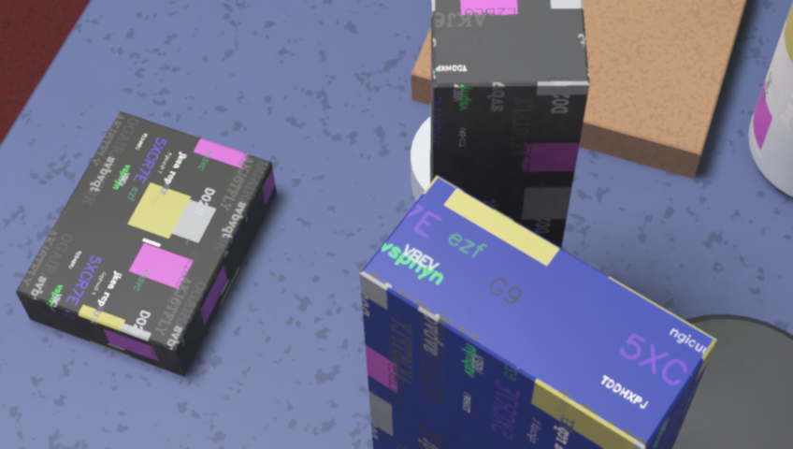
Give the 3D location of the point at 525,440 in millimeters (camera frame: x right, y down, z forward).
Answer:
(37, 62, 438)

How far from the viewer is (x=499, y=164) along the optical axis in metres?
0.46

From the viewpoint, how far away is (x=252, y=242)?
61.8 centimetres

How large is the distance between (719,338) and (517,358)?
17.7cm

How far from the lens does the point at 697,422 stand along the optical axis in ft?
1.77

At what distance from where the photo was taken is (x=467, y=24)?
43.6 cm

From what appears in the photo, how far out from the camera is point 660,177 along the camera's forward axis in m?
0.63

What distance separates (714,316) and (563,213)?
0.341 ft

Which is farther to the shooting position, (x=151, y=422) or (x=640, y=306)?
(x=151, y=422)

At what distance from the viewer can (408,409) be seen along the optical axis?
1.573 feet

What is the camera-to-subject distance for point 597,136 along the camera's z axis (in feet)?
2.06

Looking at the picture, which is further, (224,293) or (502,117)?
(224,293)

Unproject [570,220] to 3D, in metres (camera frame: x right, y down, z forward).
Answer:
(0.072, -0.002, 0.622)

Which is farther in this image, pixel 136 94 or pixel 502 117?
pixel 136 94

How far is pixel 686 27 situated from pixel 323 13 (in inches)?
6.29

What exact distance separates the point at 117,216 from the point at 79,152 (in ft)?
0.19

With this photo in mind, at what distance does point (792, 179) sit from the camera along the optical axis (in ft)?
2.00
